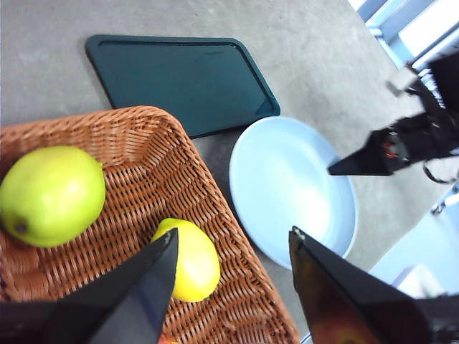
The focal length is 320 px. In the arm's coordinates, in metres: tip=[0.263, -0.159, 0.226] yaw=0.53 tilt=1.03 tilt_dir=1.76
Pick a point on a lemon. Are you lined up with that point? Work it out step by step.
Lemon: pixel (189, 262)
Where the gripper would land if lowered vertically: (118, 321)
Gap right in the picture ≈ 0.038 m
Gap up in the picture ≈ 0.039 m
Picture right, in the arm's axes = (cos(yaw), sin(yaw)) = (cos(0.53), sin(0.53)) = (0.863, 0.506)
Picture up, in the arm's axes = (-sin(yaw), cos(yaw)) = (-0.506, 0.863)
Move = gap right * picture right + gap up * picture up = 0.038 * (0.863, 0.506) + 0.039 * (-0.506, 0.863) = (0.013, 0.053) m
Goal = tip + move = (0.263, -0.159) + (0.013, 0.053) = (0.276, -0.106) m
Distance to move = sqrt(0.013^2 + 0.053^2) = 0.055 m
Lined up (within 0.02 m)? 0.055 >= 0.02, so no
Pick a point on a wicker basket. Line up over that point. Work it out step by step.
Wicker basket: pixel (92, 128)
Where the gripper would land if lowered vertically: (118, 321)
Gap right in the picture ≈ -0.065 m
Gap up in the picture ≈ 0.150 m
Picture right, in the arm's axes = (cos(yaw), sin(yaw)) = (cos(0.53), sin(0.53)) = (0.863, 0.506)
Picture up, in the arm's axes = (-sin(yaw), cos(yaw)) = (-0.506, 0.863)
Move = gap right * picture right + gap up * picture up = -0.065 * (0.863, 0.506) + 0.150 * (-0.506, 0.863) = (-0.132, 0.097) m
Goal = tip + move = (0.263, -0.159) + (-0.132, 0.097) = (0.131, -0.062) m
Distance to move = sqrt((-0.132)^2 + 0.097^2) = 0.164 m
Lined up before the move (within 0.02 m)? 0.164 >= 0.02, so no
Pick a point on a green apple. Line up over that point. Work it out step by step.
Green apple: pixel (50, 194)
Where the gripper would land if lowered vertically: (118, 321)
Gap right in the picture ≈ -0.078 m
Gap up in the picture ≈ 0.067 m
Picture right, in the arm's axes = (cos(yaw), sin(yaw)) = (cos(0.53), sin(0.53)) = (0.863, 0.506)
Picture up, in the arm's axes = (-sin(yaw), cos(yaw)) = (-0.506, 0.863)
Move = gap right * picture right + gap up * picture up = -0.078 * (0.863, 0.506) + 0.067 * (-0.506, 0.863) = (-0.101, 0.018) m
Goal = tip + move = (0.263, -0.159) + (-0.101, 0.018) = (0.162, -0.141) m
Distance to move = sqrt((-0.101)^2 + 0.018^2) = 0.103 m
Lined up before the move (within 0.02 m)? 0.103 >= 0.02, so no
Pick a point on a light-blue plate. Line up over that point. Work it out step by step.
Light-blue plate: pixel (286, 193)
Where the gripper would land if lowered vertically: (118, 321)
Gap right in the picture ≈ 0.203 m
Gap up in the picture ≈ 0.185 m
Picture right, in the arm's axes = (cos(yaw), sin(yaw)) = (cos(0.53), sin(0.53)) = (0.863, 0.506)
Picture up, in the arm's axes = (-sin(yaw), cos(yaw)) = (-0.506, 0.863)
Move = gap right * picture right + gap up * picture up = 0.203 * (0.863, 0.506) + 0.185 * (-0.506, 0.863) = (0.082, 0.262) m
Goal = tip + move = (0.263, -0.159) + (0.082, 0.262) = (0.345, 0.103) m
Distance to move = sqrt(0.082^2 + 0.262^2) = 0.275 m
Lined up before the move (within 0.02 m)? 0.275 >= 0.02, so no
